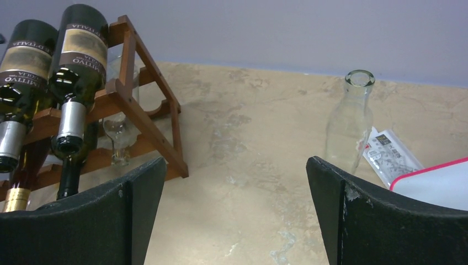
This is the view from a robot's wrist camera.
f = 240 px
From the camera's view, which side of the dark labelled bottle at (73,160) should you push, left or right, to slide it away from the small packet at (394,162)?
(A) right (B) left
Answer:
A
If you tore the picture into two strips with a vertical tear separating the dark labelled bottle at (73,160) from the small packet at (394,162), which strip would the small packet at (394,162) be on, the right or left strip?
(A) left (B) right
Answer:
B
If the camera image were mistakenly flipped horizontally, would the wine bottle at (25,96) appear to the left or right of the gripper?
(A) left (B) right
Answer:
B
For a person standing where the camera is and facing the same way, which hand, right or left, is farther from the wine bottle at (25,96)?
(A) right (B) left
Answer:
A
